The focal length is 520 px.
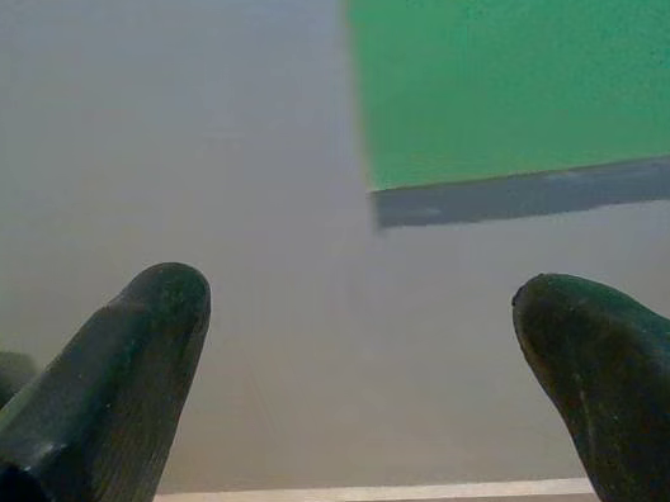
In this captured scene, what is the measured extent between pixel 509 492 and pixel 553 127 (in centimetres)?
60.5

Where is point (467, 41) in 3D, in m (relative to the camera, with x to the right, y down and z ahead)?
(0.079, -0.126, 0.310)

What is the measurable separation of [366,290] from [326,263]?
0.163ft

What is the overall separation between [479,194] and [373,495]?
0.564 m

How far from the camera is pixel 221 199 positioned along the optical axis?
1.327 feet

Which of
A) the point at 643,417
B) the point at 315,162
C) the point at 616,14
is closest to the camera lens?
the point at 643,417

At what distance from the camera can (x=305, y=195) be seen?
40.0cm

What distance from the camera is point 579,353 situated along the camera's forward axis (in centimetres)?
8.2

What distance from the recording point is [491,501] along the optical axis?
768mm

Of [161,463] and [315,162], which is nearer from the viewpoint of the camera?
[161,463]

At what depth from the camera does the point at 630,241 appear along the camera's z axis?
1.411 feet

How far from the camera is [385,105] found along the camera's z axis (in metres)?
0.338

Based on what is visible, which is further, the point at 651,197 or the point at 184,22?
the point at 651,197

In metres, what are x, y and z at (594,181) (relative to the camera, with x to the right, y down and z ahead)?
(0.195, -0.052, 0.391)

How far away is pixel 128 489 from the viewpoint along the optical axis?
6.7 centimetres

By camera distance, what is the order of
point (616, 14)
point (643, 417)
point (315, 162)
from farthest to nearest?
point (315, 162) → point (616, 14) → point (643, 417)

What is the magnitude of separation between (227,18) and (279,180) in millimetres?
121

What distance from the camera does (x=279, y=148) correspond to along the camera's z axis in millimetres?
371

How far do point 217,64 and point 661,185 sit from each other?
1.103ft

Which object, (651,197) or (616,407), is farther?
(651,197)

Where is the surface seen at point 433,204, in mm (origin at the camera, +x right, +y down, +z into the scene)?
(76, -36, 404)

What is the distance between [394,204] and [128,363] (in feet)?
1.144

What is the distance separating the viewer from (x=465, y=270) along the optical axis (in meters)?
0.451
